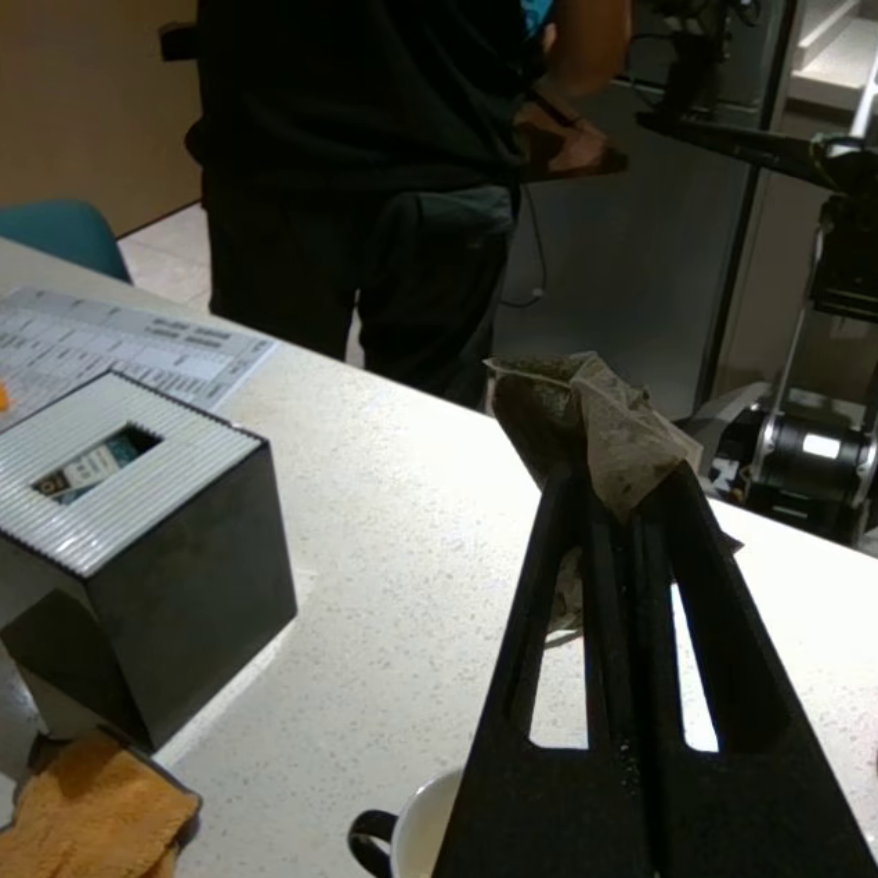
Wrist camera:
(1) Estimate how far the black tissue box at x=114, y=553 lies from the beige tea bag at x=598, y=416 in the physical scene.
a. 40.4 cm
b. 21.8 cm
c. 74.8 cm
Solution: a.
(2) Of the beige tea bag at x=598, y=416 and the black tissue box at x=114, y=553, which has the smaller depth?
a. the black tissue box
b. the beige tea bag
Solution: b.
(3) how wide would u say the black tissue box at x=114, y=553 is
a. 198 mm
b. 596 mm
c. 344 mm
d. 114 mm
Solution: a.
